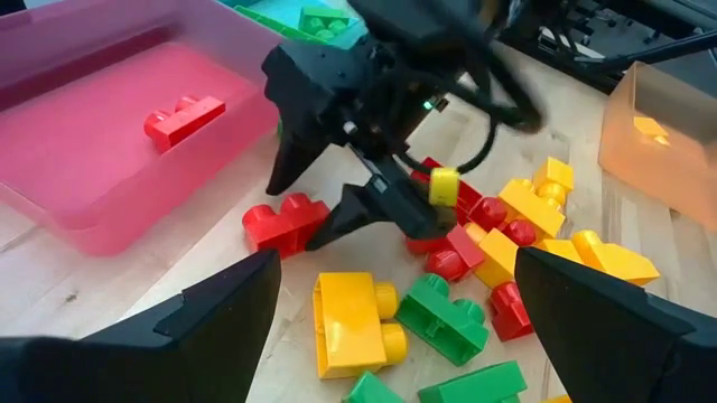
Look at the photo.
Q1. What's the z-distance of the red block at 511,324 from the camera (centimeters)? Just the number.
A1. 28.4

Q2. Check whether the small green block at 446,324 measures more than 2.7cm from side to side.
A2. yes

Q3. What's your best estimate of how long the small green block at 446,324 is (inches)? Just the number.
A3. 2.5

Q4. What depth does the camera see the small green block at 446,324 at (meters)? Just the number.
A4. 0.257

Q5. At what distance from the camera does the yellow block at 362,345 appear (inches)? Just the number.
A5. 9.2

